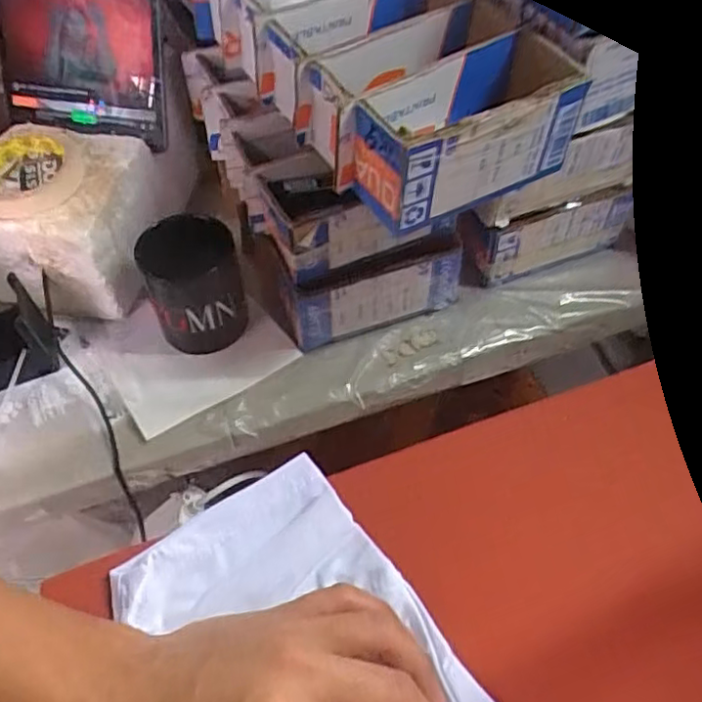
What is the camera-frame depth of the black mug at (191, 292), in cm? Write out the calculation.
Opposite edges: (172, 215), (218, 351)
Real size across the line of sight ≈ 12.6 cm
Size in the image = √((218 − 172)² + (351 − 215)²) = 144 px
Focal length ≈ 660 px
Distance from the camera = focal length × real size ÷ size in the image = 660 × 12.6 ÷ 144 = 57.8 cm
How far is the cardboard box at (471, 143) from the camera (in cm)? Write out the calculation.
Opposite edges: (354, 177), (591, 79)
Real size across the line of sight ≈ 18.0 cm
Size in the image = √((591 − 354)² + (177 − 79)²) = 256 px
Distance from the camera = focal length × real size ÷ size in the image = 660 × 18.0 ÷ 256 = 46.4 cm
